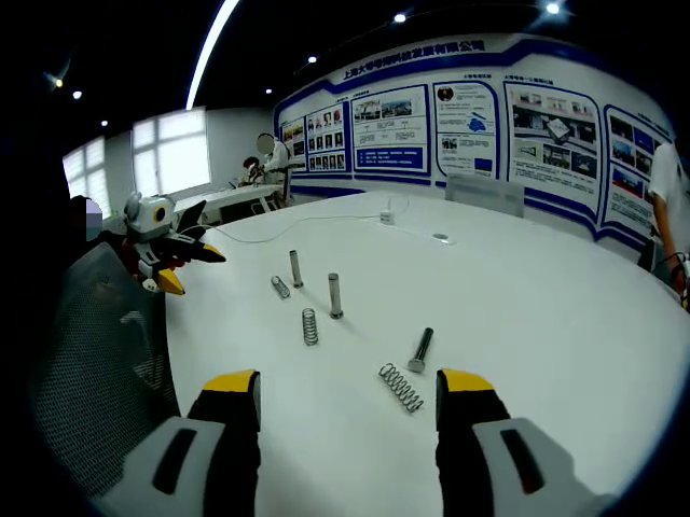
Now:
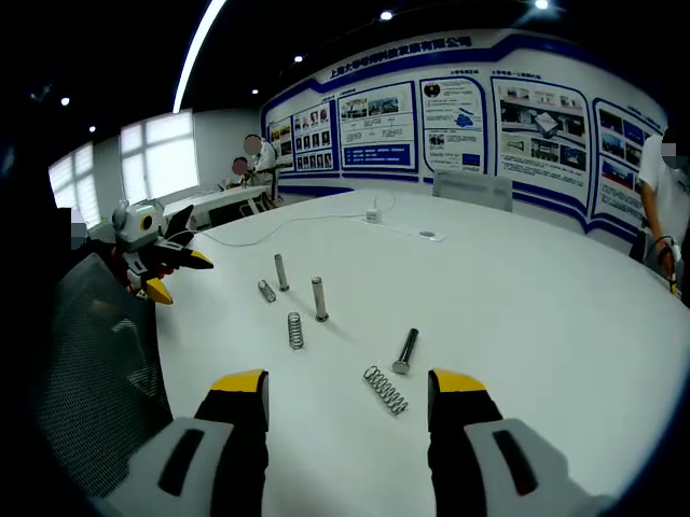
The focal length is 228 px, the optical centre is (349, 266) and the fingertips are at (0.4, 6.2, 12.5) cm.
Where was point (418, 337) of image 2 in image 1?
[432, 337]
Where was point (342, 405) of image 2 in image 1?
[356, 402]
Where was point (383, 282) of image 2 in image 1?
[397, 282]
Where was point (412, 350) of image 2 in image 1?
[427, 349]
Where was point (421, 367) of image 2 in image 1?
[433, 366]
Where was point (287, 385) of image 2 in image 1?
[298, 381]
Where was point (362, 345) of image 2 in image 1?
[376, 343]
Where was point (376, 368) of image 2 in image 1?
[392, 366]
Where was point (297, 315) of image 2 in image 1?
[311, 311]
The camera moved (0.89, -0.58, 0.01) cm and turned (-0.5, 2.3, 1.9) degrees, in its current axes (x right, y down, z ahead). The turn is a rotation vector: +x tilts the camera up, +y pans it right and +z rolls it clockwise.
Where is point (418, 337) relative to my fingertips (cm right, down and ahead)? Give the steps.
Same point in image 1: (432, 337)
Lens distortion: small
Without the rotation = (432, 337) rotated by (0.5, -2.3, -1.9) degrees = (424, 331)
Parallax in x = 424 - 418 = 6 px, too small to triangulate
Depth by eye ≈ 24.0 cm
Right of the camera ≈ 7.8 cm
Down from the camera ≈ 8.1 cm
Offset = (right, down, depth) - fingertips = (7.8, 8.1, 24.0) - (0.4, 6.2, 12.5) = (7.4, 1.9, 11.5) cm
Between the fingers? no
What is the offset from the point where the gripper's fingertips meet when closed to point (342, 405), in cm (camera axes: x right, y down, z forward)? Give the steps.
Same point in image 1: (356, 402)
Lens distortion: too large to triangulate
Depth by eye ≈ 17.1 cm
Right of the camera ≈ -0.6 cm
Down from the camera ≈ 12.0 cm
Offset = (right, down, depth) - fingertips = (-0.6, 12.0, 17.1) - (0.4, 6.2, 12.5) = (-1.0, 5.8, 4.6) cm
Between the fingers? no
